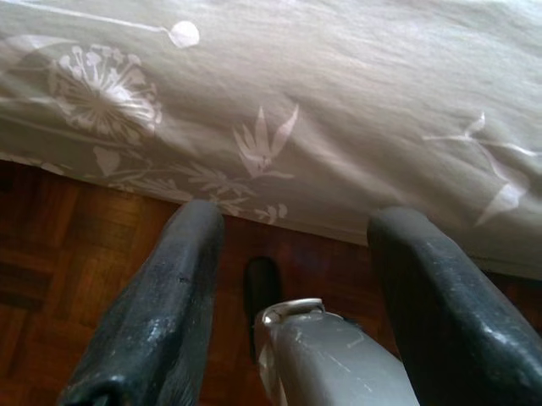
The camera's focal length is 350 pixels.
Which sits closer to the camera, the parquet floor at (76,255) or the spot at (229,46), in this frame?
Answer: The spot at (229,46) is closest.
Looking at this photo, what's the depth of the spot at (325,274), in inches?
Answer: 27 inches.
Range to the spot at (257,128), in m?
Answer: 0.26 metres from the camera.
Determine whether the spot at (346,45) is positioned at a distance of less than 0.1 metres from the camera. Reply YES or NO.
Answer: NO
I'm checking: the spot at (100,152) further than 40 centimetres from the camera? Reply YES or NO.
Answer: NO
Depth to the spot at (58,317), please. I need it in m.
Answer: I'd say 0.66 metres.
